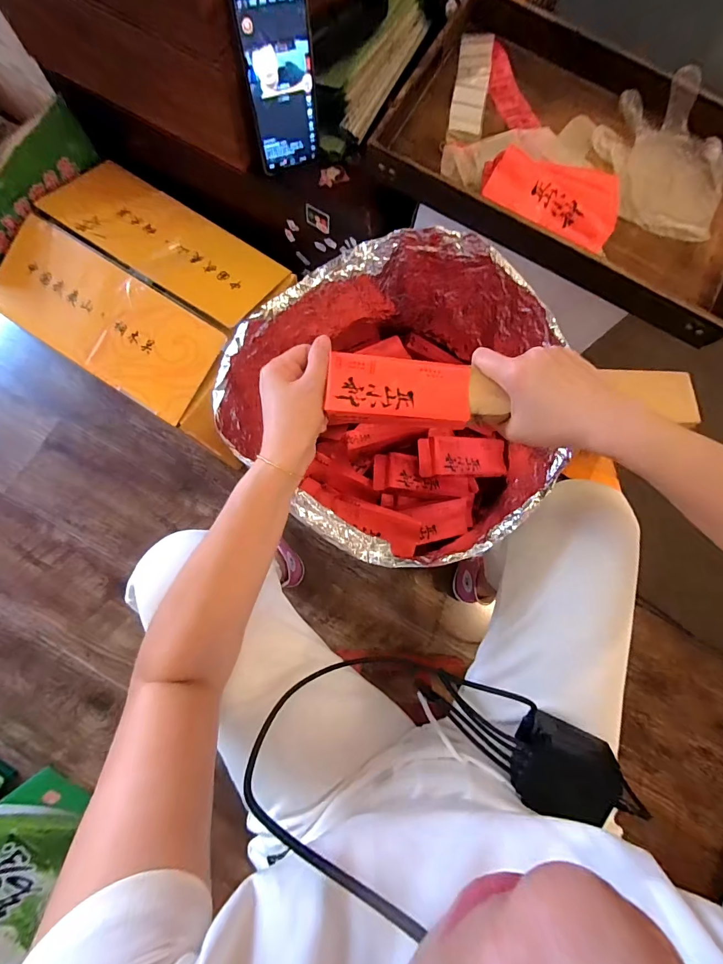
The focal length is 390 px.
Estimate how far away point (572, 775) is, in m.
0.36
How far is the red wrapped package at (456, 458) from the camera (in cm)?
55.8
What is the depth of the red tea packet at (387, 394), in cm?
33.1
